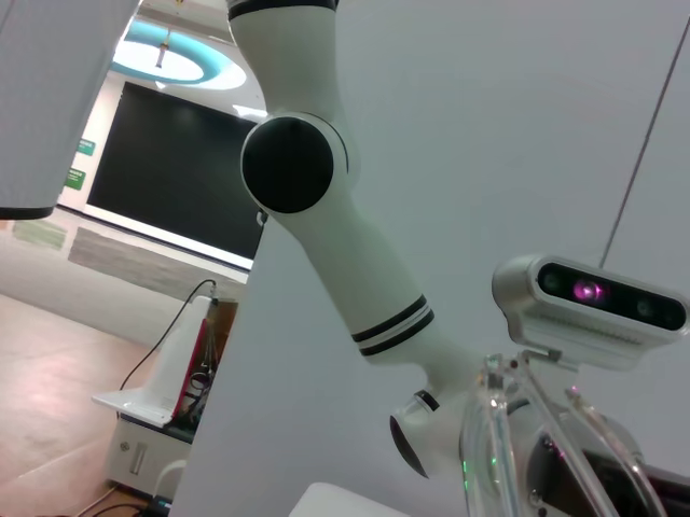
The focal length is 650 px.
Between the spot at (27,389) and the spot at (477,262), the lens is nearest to the spot at (477,262).
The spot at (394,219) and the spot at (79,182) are 5.17 metres apart.
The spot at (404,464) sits 0.77 metres from the camera.
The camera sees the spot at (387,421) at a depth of 0.77 metres.
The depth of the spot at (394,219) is 0.76 metres.
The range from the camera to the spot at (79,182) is 5.37 metres.
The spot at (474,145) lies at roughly 0.75 metres from the camera.
